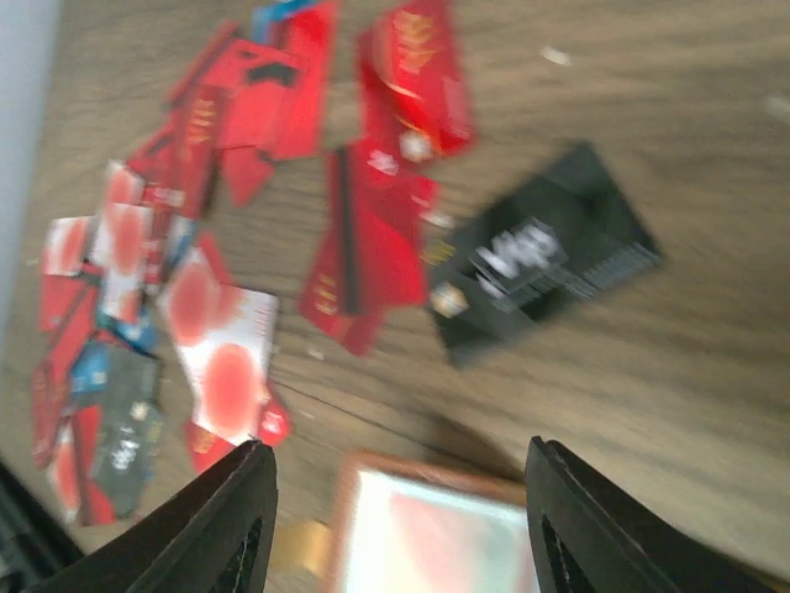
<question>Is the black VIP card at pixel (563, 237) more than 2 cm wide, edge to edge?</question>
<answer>Yes.</answer>
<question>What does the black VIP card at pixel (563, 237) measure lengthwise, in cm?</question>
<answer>About 8.1 cm, I think.</answer>
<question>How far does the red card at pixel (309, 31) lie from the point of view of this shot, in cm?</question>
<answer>It's 26.5 cm away.</answer>
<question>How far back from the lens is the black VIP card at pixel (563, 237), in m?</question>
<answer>Estimated at 0.171 m.</answer>
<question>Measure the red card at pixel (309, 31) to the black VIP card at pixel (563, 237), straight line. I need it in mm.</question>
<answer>~190 mm</answer>
